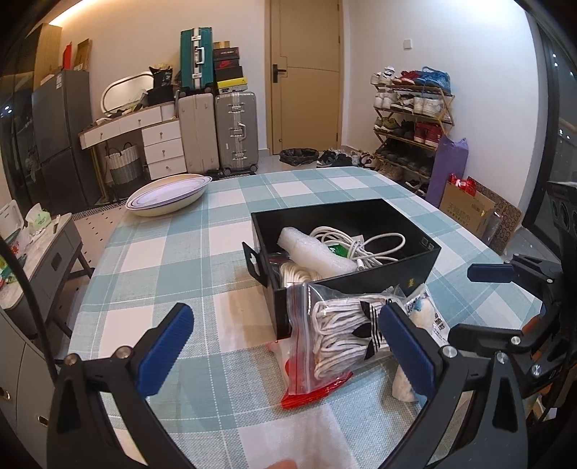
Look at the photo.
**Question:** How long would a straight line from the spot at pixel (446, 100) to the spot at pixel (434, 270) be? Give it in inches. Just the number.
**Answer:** 60.5

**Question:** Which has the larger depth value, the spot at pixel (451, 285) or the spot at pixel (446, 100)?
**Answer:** spot at pixel (446, 100)

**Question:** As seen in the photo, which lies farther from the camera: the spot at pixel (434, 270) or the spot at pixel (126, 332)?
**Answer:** spot at pixel (434, 270)

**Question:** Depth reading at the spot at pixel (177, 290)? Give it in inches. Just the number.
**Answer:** 9.5

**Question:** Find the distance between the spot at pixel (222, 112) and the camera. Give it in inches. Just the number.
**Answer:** 60.8

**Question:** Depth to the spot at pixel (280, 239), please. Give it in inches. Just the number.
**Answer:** 10.0

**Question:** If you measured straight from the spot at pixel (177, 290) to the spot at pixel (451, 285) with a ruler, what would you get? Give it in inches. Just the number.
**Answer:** 14.2

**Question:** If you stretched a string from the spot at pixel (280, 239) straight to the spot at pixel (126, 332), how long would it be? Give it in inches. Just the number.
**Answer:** 8.4

